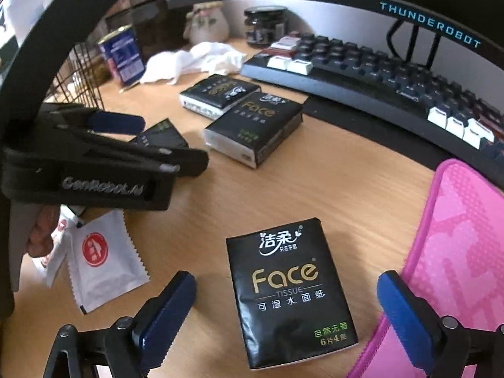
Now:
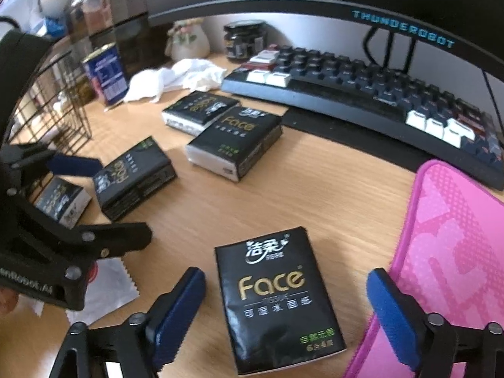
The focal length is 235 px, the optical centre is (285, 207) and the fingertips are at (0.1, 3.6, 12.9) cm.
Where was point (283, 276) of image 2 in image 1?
[297, 269]
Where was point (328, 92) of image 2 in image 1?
[351, 83]
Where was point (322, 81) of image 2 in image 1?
[345, 71]
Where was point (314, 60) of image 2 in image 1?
[337, 50]
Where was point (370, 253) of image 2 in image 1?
[385, 249]
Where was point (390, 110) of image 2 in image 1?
[412, 105]
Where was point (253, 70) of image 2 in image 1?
[274, 56]
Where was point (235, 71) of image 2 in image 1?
[255, 57]
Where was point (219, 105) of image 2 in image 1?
[239, 89]
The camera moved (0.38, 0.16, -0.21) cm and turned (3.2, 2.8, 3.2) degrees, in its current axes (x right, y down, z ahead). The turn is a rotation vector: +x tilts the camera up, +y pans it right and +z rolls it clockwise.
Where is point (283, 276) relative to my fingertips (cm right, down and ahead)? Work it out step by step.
Match in image 1: (297, 269)
Lens distortion: small
Without the rotation = (297, 269) rotated by (-3.2, -2.8, -3.2) degrees = (289, 283)
Disparity in y = 283 - 276 = 7 px, too small to triangulate
Depth ≈ 9.8 cm
Right of the camera = (x - centre x) * depth / focal length = (283 - 285) * 9.8 / 235 = -0.1 cm
Down from the camera = (y - centre y) * depth / focal length = (276 - 207) * 9.8 / 235 = 2.9 cm
From the fingertips = (right, down, depth) - fingertips = (-0.1, 2.9, 9.8) - (0.1, 3.6, 12.9) = (-0.2, -0.7, -3.1) cm
If I closed now, would that point be between the fingertips? maybe
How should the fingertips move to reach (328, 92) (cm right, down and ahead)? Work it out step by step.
Match in image 1: (351, 83)
Lens distortion: too large to triangulate
Depth ≈ 19.4 cm
Right of the camera ≈ 4.0 cm
Down from the camera ≈ -10.5 cm
From the fingertips = (right, down, depth) - fingertips = (4.0, -10.5, 19.4) - (0.1, 3.6, 12.9) = (3.9, -14.1, 6.5) cm
If I closed now, would that point be between the fingertips? no
